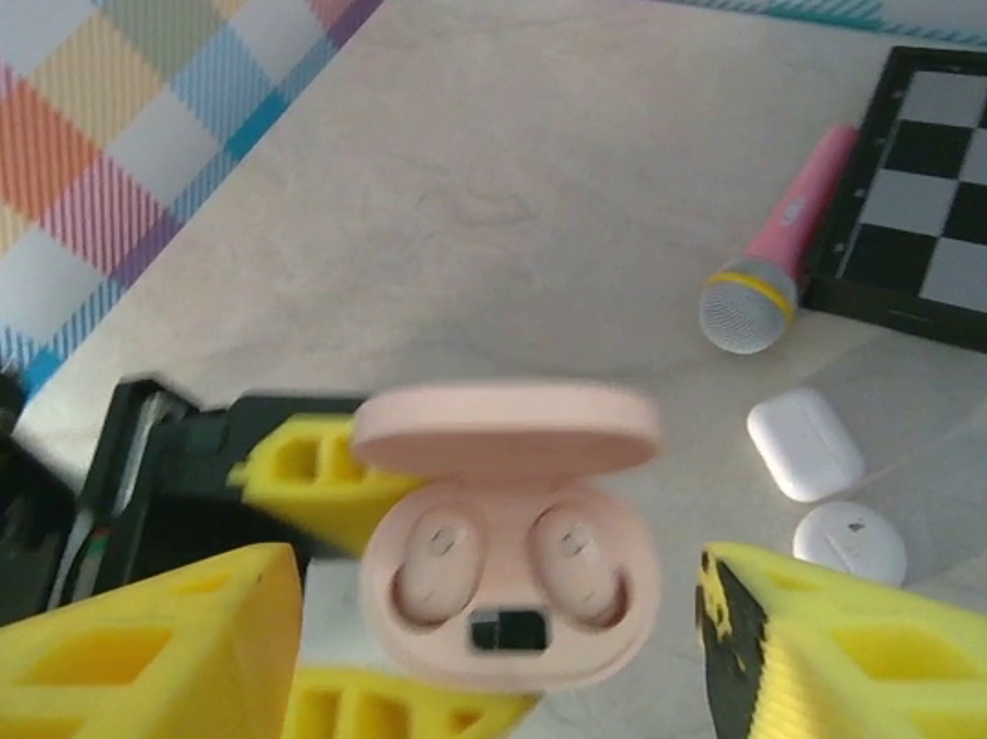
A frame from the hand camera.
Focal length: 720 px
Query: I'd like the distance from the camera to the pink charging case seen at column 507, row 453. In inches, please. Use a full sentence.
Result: The pink charging case seen at column 507, row 453 sits 5.3 in from the camera.
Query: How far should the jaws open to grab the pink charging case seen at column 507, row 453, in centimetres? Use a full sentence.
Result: The width across the pink charging case seen at column 507, row 453 works out to 5.7 cm.
